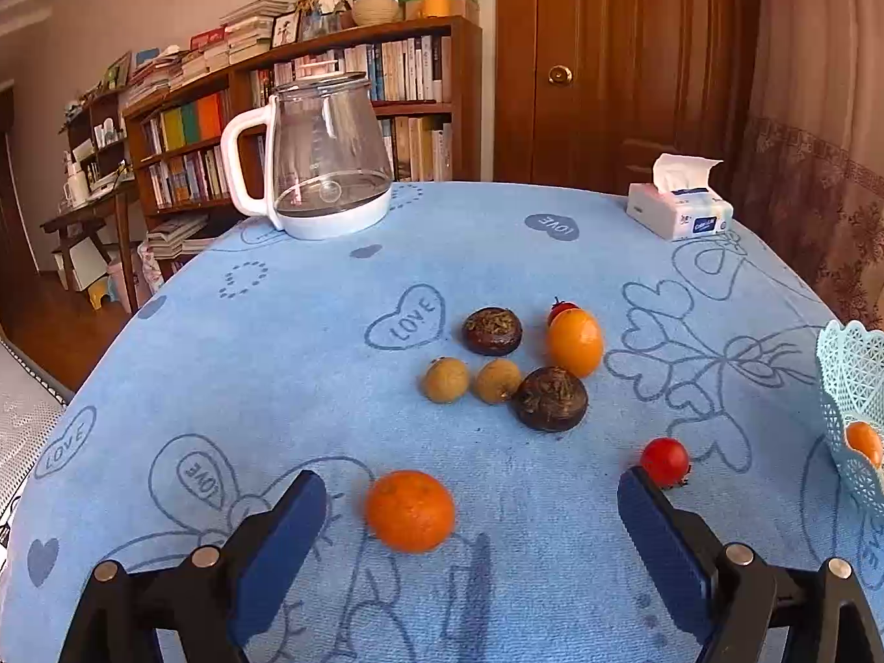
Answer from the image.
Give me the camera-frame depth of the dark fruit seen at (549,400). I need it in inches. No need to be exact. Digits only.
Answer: 9
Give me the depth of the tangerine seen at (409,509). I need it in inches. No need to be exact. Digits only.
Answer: 6
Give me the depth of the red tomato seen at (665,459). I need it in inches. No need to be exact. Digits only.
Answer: 7
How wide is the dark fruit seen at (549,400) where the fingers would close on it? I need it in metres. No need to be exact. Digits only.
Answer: 0.04
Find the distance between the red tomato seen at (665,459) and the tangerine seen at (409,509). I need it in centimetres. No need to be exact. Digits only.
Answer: 13
